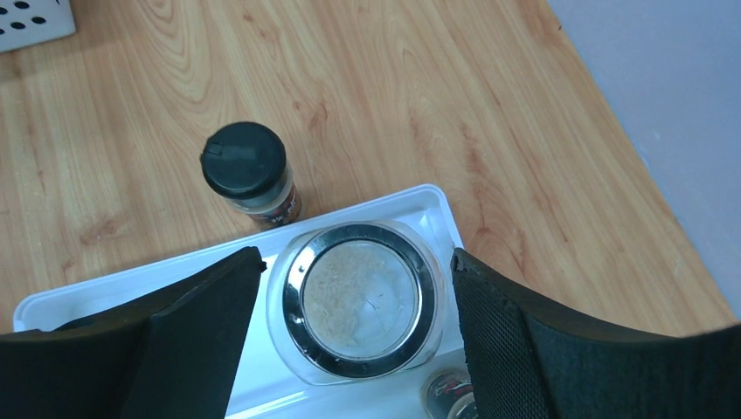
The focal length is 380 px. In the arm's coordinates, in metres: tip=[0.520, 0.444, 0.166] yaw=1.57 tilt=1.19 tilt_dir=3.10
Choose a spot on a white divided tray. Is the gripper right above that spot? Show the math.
White divided tray: pixel (271, 394)
Spot straight below the gripper: (349, 265)
Error right in the image: about -0.045 m
Error up in the image: about -0.069 m
Image right, in the arm's axes = (cos(yaw), sin(yaw)) = (cos(1.57), sin(1.57)) = (0.001, 1.000)
Image up, in the arm's axes = (-sin(yaw), cos(yaw)) = (-1.000, 0.001)
Move = error right * image right + error up * image up = -0.045 * (0.001, 1.000) + (-0.069) * (-1.000, 0.001) = (0.069, -0.045) m
Target = tip + move = (0.520, 0.444) + (0.069, -0.045) = (0.589, 0.399) m
Distance to move = sqrt(0.069^2 + (-0.045)^2) = 0.082 m
Lined up (within 0.02 m)? 0.082 >= 0.02, so no
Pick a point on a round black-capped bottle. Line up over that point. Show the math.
Round black-capped bottle: pixel (248, 174)
Spot straight below the gripper: (349, 265)
Error right in the image: about -0.048 m
Error up in the image: about 0.043 m
Image right, in the arm's axes = (cos(yaw), sin(yaw)) = (cos(1.57), sin(1.57)) = (0.001, 1.000)
Image up, in the arm's axes = (-sin(yaw), cos(yaw)) = (-1.000, 0.001)
Move = error right * image right + error up * image up = -0.048 * (0.001, 1.000) + 0.043 * (-1.000, 0.001) = (-0.043, -0.048) m
Target = tip + move = (0.520, 0.444) + (-0.043, -0.048) = (0.477, 0.396) m
Distance to move = sqrt((-0.043)^2 + (-0.048)^2) = 0.064 m
Lined up before moving (within 0.02 m)? 0.064 >= 0.02, so no
